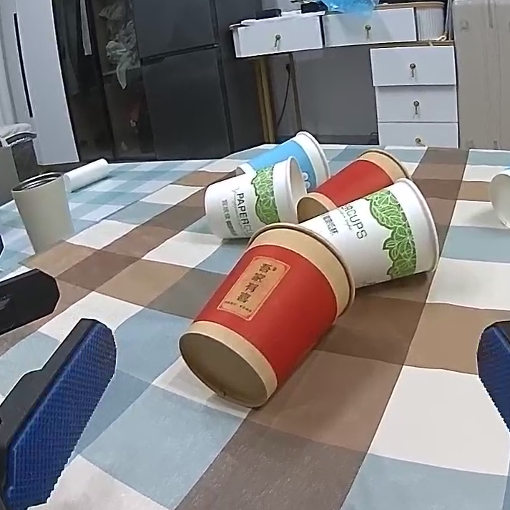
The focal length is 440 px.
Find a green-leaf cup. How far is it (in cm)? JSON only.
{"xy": [377, 232], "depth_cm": 28.1}
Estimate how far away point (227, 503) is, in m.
0.157
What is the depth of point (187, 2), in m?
1.895
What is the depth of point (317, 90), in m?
2.257
